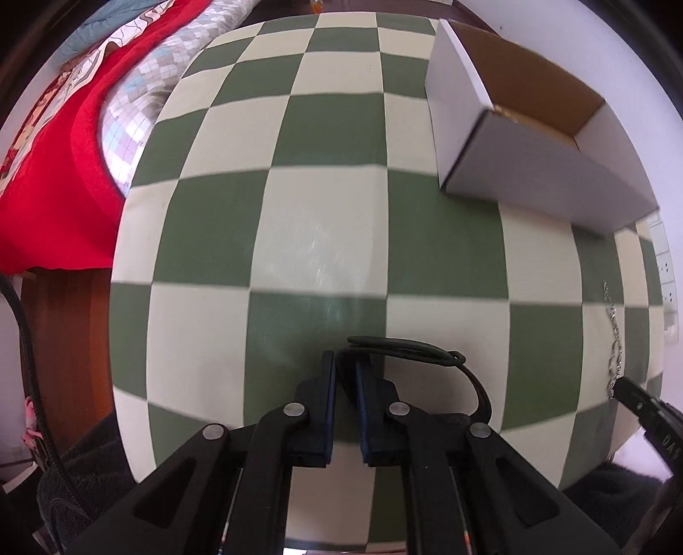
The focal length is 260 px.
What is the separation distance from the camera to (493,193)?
13.4 cm

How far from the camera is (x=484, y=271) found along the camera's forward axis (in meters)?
0.13

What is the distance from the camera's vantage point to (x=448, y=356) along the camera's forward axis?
0.11m

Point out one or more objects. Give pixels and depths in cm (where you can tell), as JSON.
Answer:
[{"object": "black band bracelet", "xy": [426, 349]}, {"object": "open white cardboard box", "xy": [529, 149], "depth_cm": 8.8}, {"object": "red cover", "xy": [55, 141]}, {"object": "green-and-cream checkered table", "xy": [325, 239], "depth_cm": 14.0}]

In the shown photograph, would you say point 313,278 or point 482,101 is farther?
point 313,278

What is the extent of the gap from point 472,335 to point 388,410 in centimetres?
7.7

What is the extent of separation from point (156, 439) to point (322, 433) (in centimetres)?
14.2

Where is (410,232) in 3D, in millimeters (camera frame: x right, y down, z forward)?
(37, -32, 139)

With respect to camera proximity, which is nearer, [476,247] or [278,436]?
[278,436]

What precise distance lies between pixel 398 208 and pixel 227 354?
0.12 meters

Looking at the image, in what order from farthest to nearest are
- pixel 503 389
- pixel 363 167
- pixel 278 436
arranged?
pixel 363 167
pixel 503 389
pixel 278 436

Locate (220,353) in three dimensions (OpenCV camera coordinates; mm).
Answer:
(-68, 35, 130)

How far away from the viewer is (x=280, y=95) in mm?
163

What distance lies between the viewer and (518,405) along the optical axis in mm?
120

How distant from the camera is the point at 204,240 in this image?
0.14m

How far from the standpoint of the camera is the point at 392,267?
136mm

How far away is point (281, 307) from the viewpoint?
134mm

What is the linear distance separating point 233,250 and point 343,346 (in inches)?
3.22
